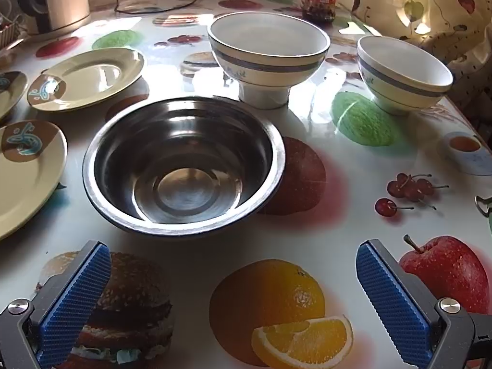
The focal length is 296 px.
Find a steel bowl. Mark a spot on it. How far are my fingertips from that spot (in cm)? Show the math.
Where the fingertips would meet: at (234, 237), depth ≈ 12.9 cm
Steel bowl: at (185, 165), depth ≈ 22.2 cm
Ahead = object depth - fingertip depth = 22.2 - 12.9 = 9.3 cm
Right of the fingertips ≈ -3.7 cm
Down from the fingertips ≈ -3.0 cm
Distance = sqrt(ahead^2 + right^2 + down^2) = sqrt(9.3^2 + (-3.7)^2 + (-3.0)^2) = 10.4 cm
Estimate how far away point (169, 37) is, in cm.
42.5
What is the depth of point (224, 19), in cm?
27.5
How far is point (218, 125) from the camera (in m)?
0.22
